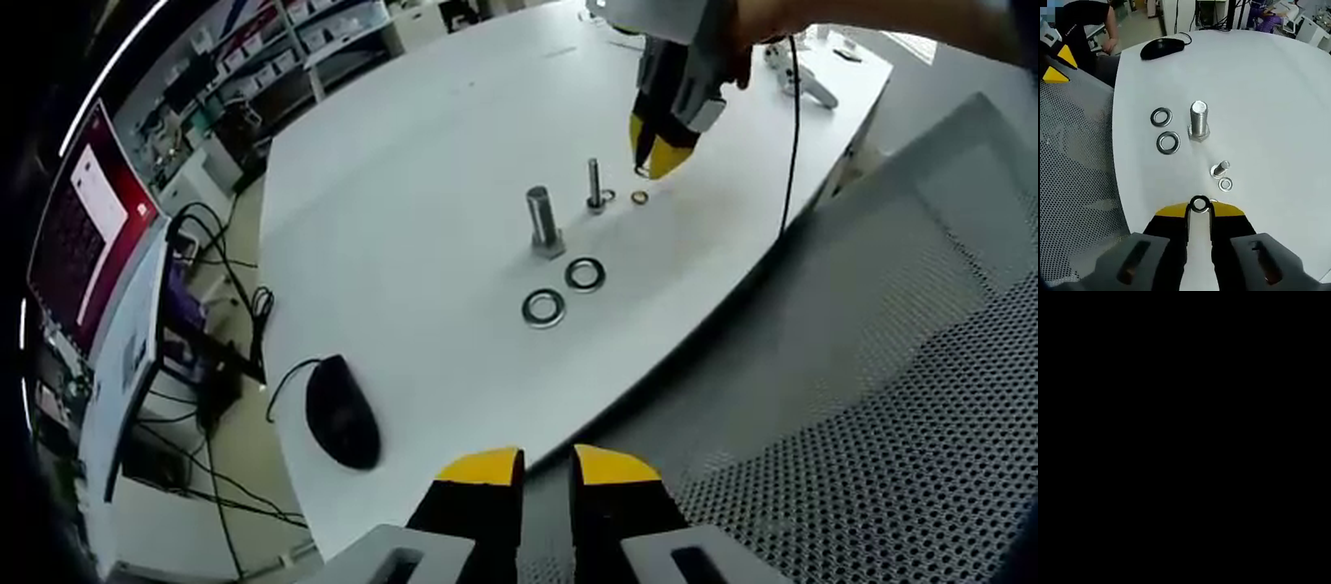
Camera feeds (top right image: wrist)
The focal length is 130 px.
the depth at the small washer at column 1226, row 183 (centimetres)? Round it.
17
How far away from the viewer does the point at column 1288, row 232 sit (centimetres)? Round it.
13
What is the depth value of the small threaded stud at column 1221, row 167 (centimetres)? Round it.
12
